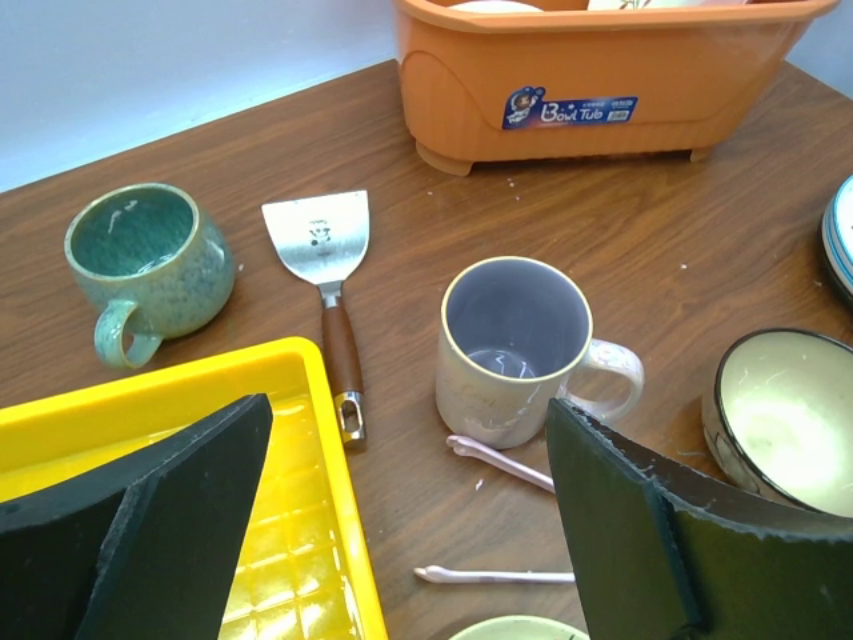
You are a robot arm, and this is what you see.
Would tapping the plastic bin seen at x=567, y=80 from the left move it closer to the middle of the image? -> no
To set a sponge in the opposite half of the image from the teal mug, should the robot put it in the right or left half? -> right
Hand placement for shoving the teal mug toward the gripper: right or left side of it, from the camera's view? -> left
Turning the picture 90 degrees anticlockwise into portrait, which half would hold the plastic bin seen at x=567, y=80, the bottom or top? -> top
